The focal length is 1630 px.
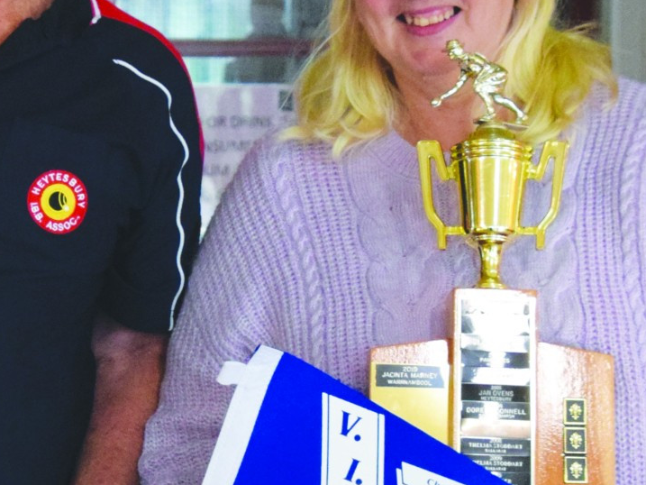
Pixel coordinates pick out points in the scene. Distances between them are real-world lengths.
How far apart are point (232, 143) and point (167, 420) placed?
2269 mm

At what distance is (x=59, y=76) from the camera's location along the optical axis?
178cm

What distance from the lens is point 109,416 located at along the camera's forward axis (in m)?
1.80

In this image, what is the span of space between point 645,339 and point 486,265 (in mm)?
191

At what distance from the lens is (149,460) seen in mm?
1718

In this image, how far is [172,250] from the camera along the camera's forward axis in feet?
6.10

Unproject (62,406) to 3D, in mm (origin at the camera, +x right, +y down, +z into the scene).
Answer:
(-284, 179, 1771)

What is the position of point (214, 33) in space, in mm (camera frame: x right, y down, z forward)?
(-262, -507, 3960)

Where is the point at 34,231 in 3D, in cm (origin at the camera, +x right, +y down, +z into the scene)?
(-31, -1, 173)

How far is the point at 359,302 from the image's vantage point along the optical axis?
1.64 meters

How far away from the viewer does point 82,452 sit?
1.78m

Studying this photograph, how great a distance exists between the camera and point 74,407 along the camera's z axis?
5.87 ft

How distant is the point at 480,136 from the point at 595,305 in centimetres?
22

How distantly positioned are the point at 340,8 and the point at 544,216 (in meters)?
0.35

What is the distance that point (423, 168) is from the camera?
5.18 feet

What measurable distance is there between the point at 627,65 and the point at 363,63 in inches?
98.8

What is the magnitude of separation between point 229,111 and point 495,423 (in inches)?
100

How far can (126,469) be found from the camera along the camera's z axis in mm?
1739
